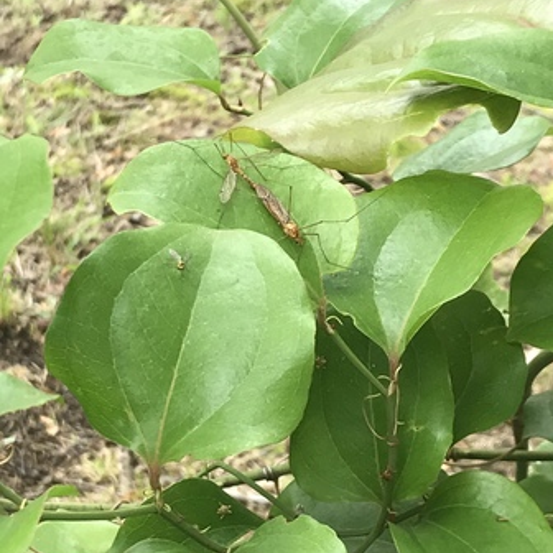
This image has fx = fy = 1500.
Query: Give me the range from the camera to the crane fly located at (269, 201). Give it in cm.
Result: Approximately 35.8 cm
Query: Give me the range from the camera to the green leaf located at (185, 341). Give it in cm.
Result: Approximately 33.4 cm
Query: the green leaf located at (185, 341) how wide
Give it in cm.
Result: Approximately 5.8 cm
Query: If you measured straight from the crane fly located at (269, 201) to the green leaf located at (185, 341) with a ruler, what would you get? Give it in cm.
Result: Approximately 4.5 cm
